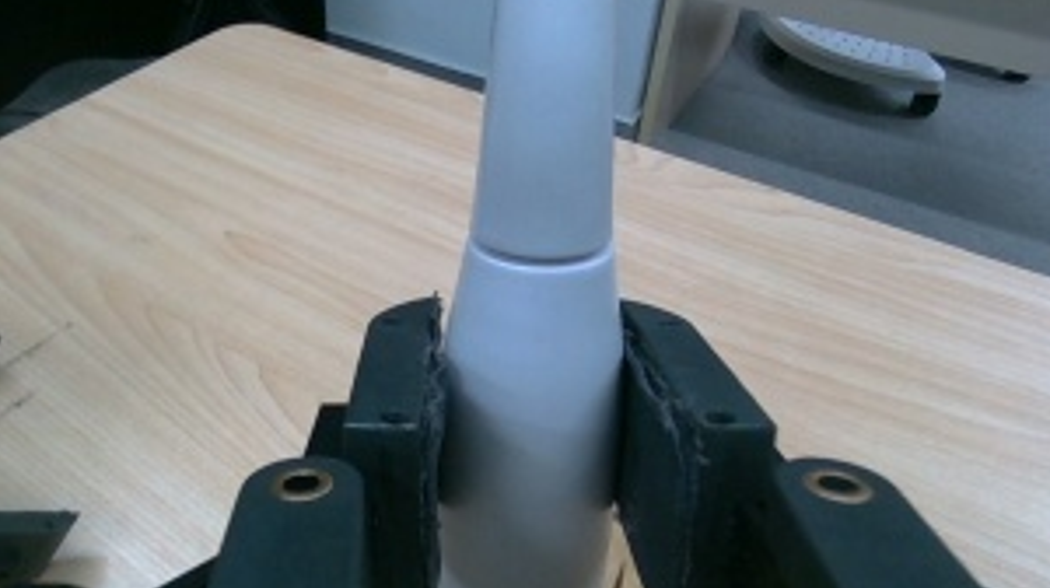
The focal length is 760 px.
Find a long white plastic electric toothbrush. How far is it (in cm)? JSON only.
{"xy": [533, 348], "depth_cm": 8.5}
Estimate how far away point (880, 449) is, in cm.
27.6
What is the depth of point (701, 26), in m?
1.53
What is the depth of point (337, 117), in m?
0.43
